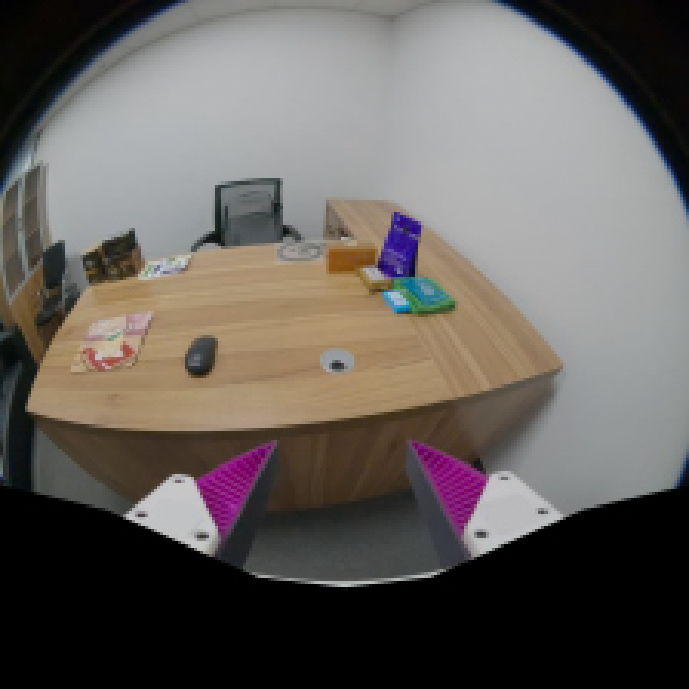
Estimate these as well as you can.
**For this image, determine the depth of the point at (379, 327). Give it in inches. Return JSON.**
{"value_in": 25.0}

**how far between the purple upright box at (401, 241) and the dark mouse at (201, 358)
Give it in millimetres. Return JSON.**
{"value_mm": 626}

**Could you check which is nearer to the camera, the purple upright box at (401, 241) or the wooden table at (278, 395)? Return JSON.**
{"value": "wooden table"}

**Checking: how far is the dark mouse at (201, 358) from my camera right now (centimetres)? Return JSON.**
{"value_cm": 46.6}

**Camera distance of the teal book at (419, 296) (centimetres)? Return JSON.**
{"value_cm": 70.3}

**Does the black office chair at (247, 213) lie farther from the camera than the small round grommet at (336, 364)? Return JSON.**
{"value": true}

